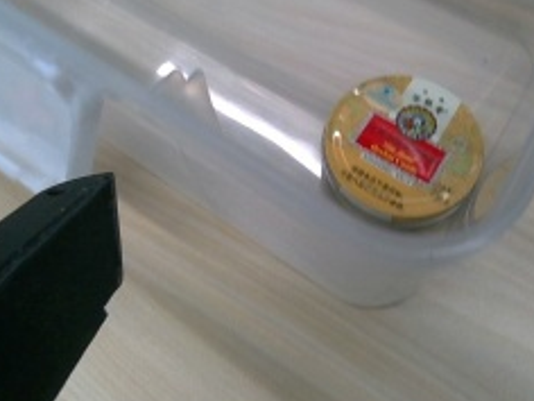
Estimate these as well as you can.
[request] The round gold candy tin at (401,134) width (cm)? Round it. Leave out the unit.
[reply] 7
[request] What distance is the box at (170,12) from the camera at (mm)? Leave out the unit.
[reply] 286
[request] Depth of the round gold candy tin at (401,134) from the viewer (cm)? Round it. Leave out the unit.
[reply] 22
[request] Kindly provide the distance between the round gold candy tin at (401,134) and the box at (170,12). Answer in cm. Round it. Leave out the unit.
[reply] 16
